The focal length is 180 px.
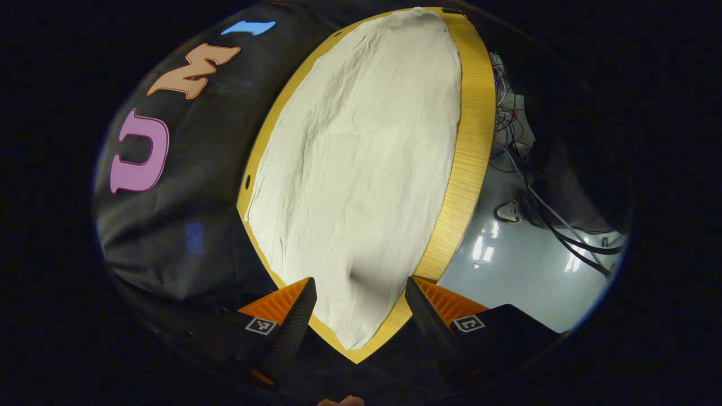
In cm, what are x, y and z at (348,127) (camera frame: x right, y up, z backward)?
(-1.6, 11.4, -21.1)

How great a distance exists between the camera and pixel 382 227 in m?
0.161

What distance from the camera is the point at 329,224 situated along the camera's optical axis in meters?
0.206

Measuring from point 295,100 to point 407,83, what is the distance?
31.7cm

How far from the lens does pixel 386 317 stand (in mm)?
146

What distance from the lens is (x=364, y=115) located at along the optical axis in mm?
196

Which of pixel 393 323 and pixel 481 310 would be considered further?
pixel 393 323

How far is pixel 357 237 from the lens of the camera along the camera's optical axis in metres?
0.178

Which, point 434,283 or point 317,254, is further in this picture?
point 317,254

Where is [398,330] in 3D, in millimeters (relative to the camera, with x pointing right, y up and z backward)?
(37, -139, -135)

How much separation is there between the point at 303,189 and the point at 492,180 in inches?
34.85

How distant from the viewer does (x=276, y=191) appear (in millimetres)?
304

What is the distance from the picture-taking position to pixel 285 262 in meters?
0.268

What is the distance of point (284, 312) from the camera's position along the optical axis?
0.085 meters

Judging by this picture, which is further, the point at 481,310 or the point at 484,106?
the point at 484,106

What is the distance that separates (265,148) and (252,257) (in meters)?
0.449

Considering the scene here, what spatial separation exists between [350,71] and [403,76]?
0.119 m
